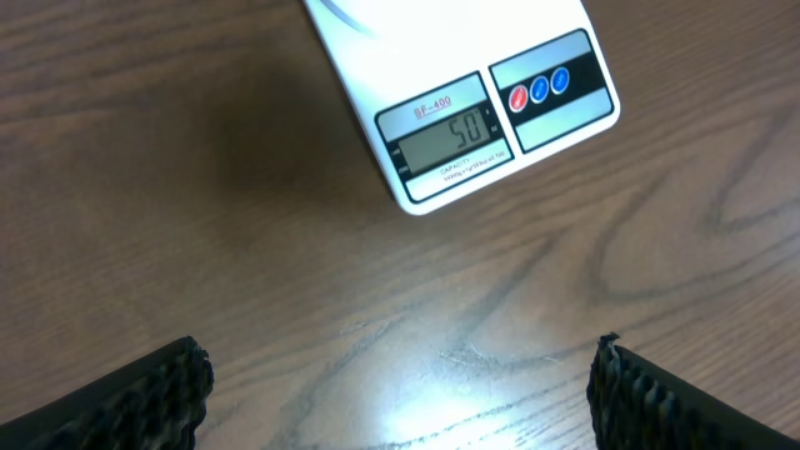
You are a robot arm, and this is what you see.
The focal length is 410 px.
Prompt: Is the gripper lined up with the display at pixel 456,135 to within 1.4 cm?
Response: Nope.

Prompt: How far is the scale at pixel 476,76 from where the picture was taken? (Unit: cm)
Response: 23.2 cm.

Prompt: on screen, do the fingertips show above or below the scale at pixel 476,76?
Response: Below.

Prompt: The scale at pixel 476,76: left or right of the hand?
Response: Right.

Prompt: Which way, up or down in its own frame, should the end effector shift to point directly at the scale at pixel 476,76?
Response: Up.

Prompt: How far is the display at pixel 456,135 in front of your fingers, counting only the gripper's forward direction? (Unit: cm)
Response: 16.0 cm.

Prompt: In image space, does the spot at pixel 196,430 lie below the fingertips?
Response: Yep.

